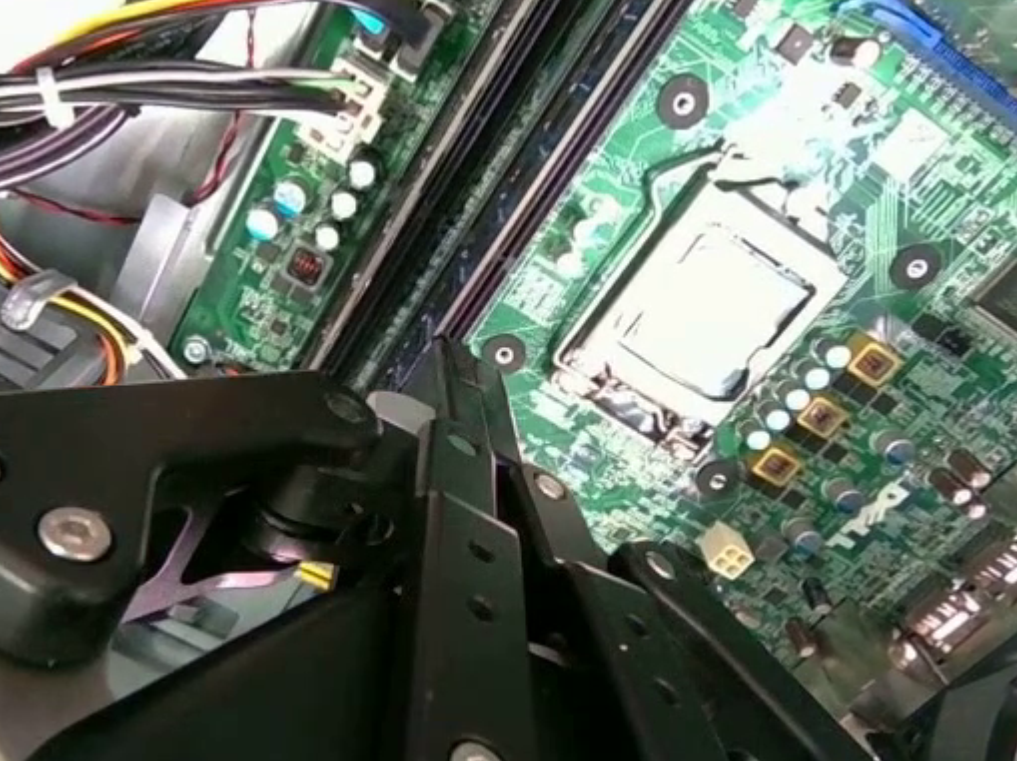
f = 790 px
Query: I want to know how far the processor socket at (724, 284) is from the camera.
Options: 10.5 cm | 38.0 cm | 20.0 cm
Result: 20.0 cm
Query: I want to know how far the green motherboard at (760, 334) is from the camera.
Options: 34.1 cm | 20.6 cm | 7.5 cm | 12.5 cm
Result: 20.6 cm
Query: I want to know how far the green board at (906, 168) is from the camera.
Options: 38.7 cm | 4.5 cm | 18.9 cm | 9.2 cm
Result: 18.9 cm
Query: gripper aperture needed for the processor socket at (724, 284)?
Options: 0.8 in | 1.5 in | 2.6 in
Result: 2.6 in
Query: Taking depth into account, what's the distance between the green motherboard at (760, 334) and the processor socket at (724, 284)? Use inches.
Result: 0.7 in
